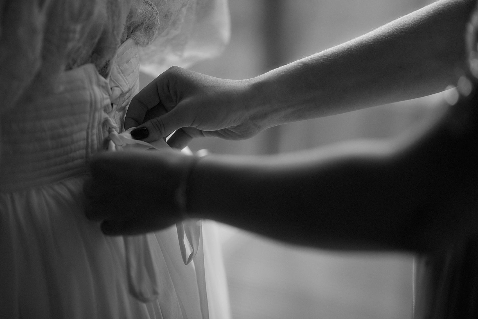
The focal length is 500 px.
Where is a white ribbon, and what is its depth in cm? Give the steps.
Pixel: (144, 243)
Edge pixels: (133, 127), (157, 296)
Span in pixels = sqrt((157 - 133)^2 + (296 - 127)^2) = 171 px
Actual span ≈ 18.5 cm
Distance from the camera = focal length * actual span / span in pixels = 500 * 18.5 / 171 = 54.1 cm
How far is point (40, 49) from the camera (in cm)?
45.2
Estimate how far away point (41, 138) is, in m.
0.496
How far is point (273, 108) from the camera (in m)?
0.700
